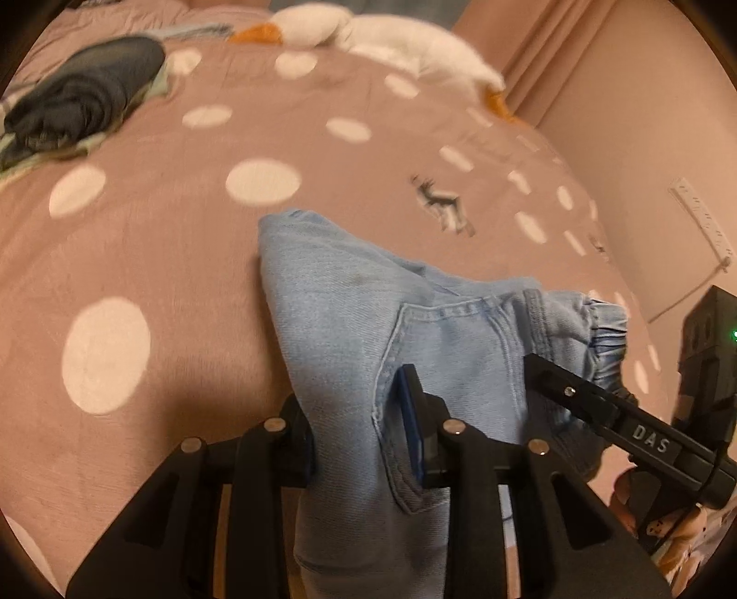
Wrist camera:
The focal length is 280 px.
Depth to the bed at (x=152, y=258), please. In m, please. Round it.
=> 0.14 m
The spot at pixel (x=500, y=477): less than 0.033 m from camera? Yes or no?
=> no
